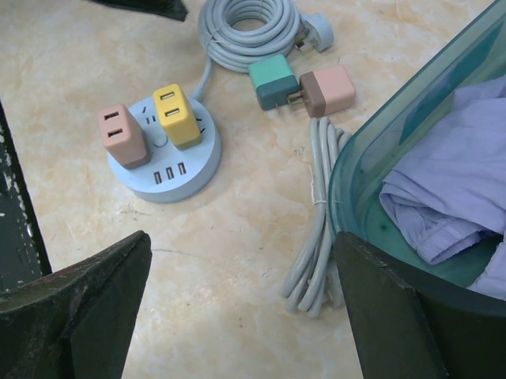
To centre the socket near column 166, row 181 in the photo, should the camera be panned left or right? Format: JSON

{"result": "left"}

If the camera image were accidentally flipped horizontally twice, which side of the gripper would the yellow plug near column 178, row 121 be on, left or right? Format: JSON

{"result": "left"}

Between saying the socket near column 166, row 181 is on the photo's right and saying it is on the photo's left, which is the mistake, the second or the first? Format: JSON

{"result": "the first"}

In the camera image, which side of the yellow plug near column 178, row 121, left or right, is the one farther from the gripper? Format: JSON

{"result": "left"}

